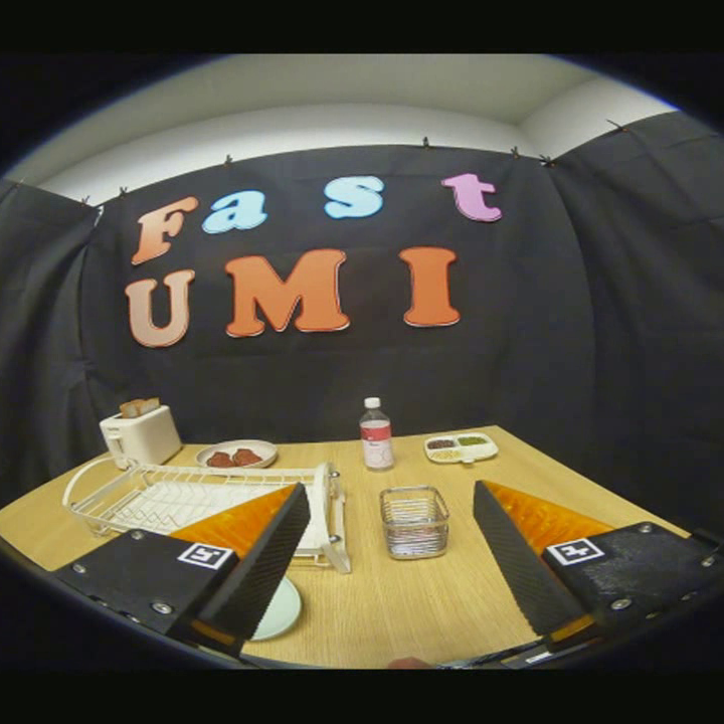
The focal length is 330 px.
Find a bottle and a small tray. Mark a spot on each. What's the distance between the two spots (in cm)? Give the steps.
Bottle: at (374, 423), depth: about 62.5 cm
Small tray: at (473, 445), depth: about 70.6 cm
Gap in the image plane: about 23.3 cm
Depth gap = 70.6 - 62.5 = 8.1 cm
Distance = sqrt(gap in the image plane^2 + depth gap^2) = sqrt(23.3^2 + 8.1^2) = 24.7 cm
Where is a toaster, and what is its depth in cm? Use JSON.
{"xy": [142, 438], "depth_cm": 58.1}
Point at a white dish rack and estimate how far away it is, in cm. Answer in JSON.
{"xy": [159, 496], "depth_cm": 47.1}
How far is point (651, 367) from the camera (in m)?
0.683
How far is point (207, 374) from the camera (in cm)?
85.8
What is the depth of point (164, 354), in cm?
84.1
